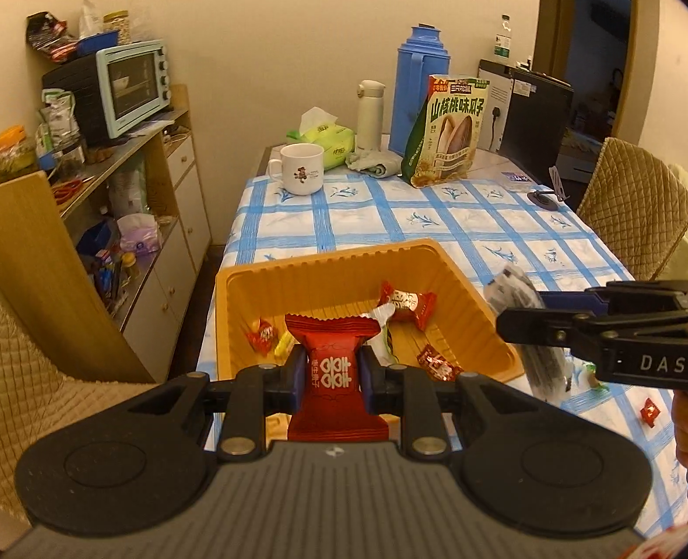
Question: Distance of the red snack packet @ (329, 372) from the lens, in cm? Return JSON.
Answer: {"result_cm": 13.1}

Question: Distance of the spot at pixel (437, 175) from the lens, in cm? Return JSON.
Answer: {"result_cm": 68.0}

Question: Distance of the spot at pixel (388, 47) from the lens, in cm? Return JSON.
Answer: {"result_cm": 104.7}

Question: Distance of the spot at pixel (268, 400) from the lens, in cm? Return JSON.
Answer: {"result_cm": 9.0}

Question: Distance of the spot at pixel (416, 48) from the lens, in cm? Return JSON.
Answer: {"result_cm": 58.8}

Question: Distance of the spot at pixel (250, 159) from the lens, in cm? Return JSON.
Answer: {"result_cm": 133.5}

